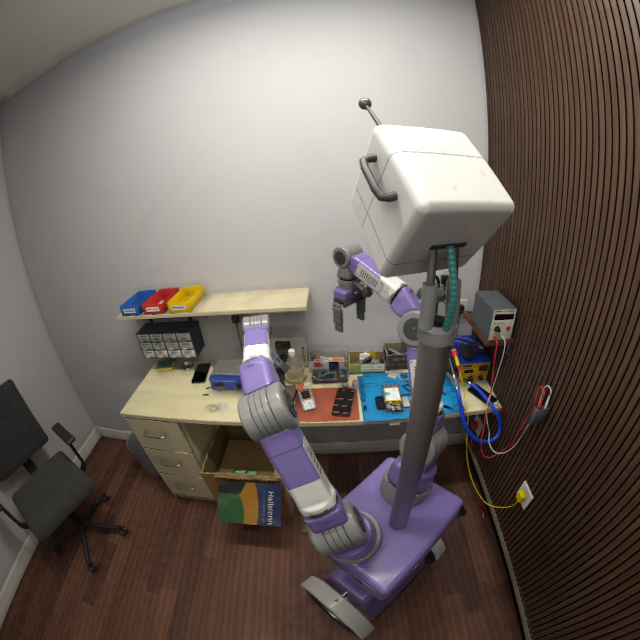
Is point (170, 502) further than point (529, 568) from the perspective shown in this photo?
Yes

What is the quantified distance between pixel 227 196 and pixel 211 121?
0.33 metres

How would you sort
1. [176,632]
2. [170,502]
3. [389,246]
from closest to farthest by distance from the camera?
[389,246]
[176,632]
[170,502]

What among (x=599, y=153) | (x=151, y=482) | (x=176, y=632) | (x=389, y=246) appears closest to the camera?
(x=389, y=246)

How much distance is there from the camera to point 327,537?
557 millimetres

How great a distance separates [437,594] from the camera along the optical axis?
1.01m

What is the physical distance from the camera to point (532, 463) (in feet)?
2.82

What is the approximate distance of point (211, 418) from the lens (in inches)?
47.93

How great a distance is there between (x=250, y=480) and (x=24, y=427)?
129.5cm

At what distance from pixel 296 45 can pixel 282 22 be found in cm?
13.1

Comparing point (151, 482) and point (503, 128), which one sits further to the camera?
point (151, 482)

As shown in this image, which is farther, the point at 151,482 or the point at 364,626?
the point at 151,482

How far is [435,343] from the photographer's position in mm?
435

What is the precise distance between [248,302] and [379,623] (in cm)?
156.3

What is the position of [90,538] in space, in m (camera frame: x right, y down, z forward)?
(-1.375, 1.309, 1.226)

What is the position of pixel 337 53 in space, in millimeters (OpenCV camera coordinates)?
(68, -1032, 926)

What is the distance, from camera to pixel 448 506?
0.76 meters

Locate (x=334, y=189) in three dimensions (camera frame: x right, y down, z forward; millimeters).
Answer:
(58, -521, 1195)

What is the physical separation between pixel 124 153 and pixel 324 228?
991mm

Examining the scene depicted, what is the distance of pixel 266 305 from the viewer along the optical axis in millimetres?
1255

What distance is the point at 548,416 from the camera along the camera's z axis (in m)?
0.81

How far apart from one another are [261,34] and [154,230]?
979mm

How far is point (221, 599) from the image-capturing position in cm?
104.8
